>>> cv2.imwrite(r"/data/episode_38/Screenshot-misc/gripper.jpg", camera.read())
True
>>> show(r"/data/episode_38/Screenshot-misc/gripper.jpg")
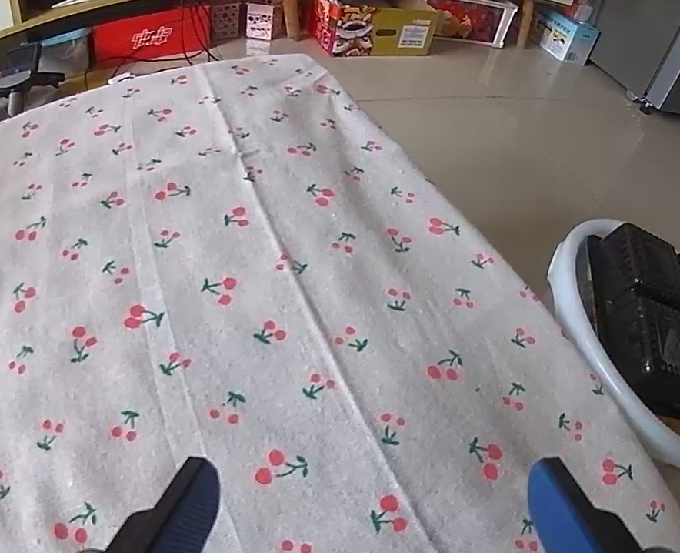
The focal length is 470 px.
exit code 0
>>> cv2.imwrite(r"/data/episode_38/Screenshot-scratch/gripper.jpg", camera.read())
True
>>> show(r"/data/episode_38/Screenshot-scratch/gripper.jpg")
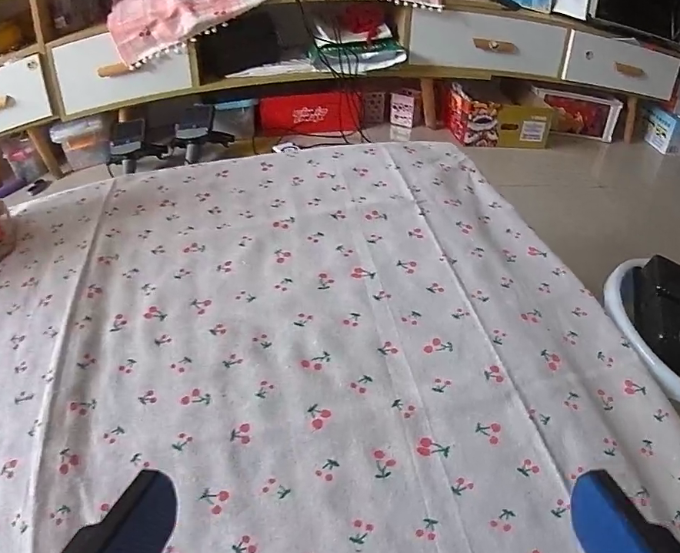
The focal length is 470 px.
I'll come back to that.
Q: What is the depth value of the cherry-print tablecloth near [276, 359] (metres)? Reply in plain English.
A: Estimated at 0.295 metres.
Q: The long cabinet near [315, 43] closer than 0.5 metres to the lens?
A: No.
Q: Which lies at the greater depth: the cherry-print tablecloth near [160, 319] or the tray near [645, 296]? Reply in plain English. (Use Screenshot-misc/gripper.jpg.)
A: The tray is the more distant one.
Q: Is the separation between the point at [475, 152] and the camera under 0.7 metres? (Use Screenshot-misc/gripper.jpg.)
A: No.
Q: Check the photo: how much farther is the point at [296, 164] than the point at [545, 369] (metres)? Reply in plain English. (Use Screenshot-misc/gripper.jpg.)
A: 0.059 metres behind.
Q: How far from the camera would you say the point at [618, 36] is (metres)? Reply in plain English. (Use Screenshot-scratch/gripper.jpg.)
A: The camera is 1.122 metres from the point at [618, 36].
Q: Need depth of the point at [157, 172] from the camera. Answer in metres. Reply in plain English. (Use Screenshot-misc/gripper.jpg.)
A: Depth: 0.240 metres.
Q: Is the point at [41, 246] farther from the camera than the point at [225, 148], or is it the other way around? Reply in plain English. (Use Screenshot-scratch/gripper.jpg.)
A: The point at [225, 148] is further away.
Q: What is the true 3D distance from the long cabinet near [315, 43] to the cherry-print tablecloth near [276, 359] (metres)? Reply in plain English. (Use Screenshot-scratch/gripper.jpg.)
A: About 1.087 metres apart.
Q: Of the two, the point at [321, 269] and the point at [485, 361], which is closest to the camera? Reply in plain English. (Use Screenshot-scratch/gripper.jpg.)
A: The point at [485, 361] is the nearer one.
